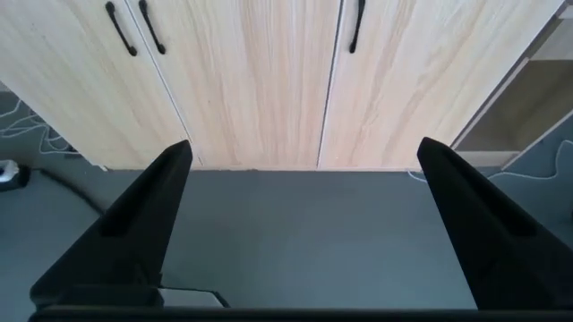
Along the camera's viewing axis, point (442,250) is 41 in out.
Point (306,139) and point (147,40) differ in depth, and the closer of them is point (147,40).
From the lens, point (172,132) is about 38 in away.
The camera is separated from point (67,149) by 51 in.
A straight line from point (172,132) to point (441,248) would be 40 in long.
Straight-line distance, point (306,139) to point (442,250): 25 in.
